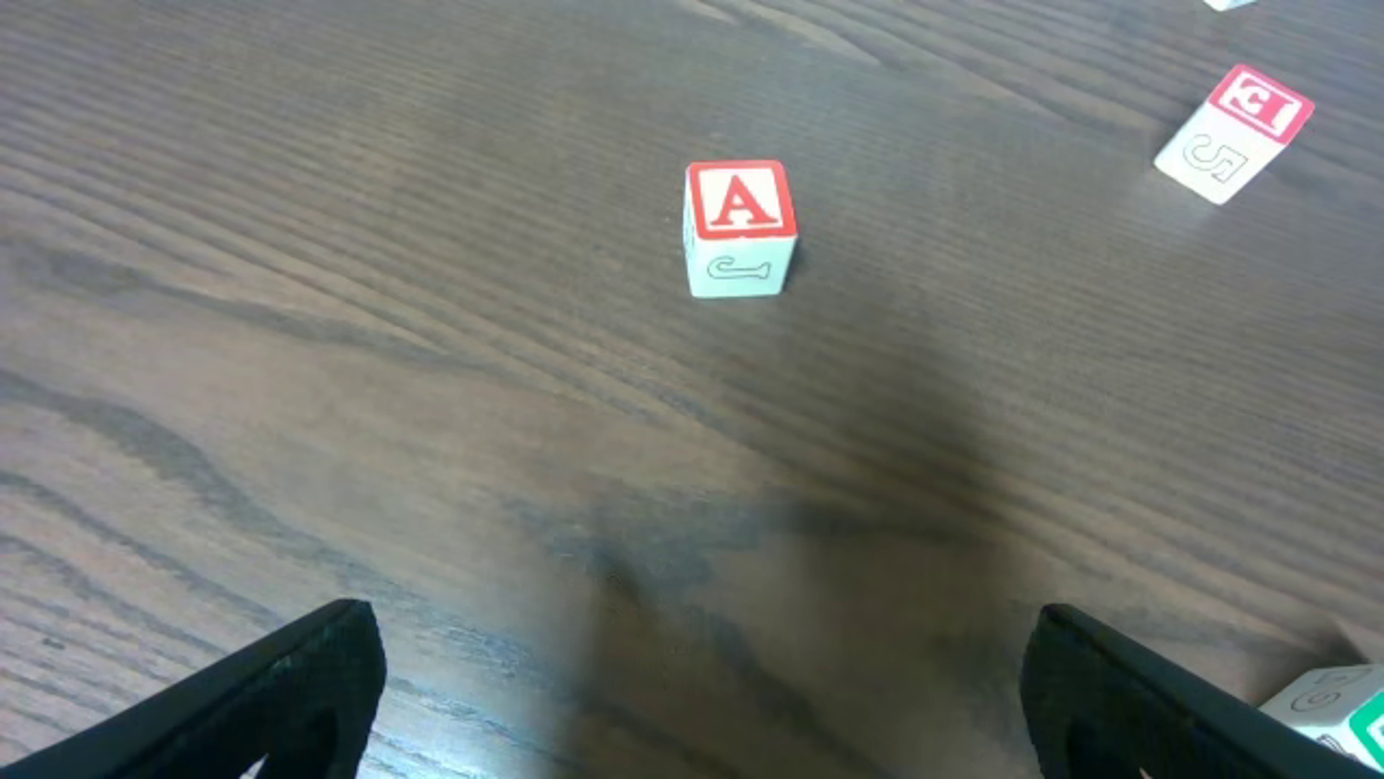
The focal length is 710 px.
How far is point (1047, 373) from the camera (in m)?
0.224
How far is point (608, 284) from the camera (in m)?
0.227
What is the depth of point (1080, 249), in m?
0.246
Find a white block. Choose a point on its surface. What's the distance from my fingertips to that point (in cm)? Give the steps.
Where the fingertips would meet: at (691, 639), depth ≈ 9.5 cm
White block: at (738, 202), depth ≈ 20.7 cm
Forward = object depth - fingertip depth = 20.7 - 9.5 = 11.2 cm
Right of the fingertips ≈ 1.3 cm
Down from the fingertips ≈ -8.9 cm
Distance = √(forward² + right² + down²) = √(11.2² + 1.3² + (-8.9)²) = 14.4 cm
